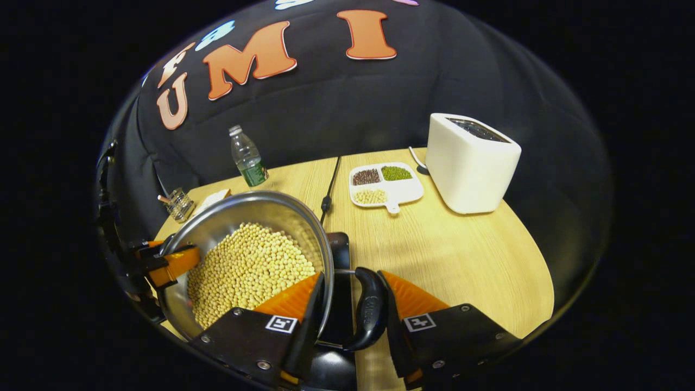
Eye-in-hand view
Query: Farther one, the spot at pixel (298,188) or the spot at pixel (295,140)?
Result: the spot at pixel (295,140)
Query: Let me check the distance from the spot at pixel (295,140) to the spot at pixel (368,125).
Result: approx. 26.2 cm
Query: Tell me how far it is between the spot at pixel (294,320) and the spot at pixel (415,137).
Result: approx. 66.8 cm
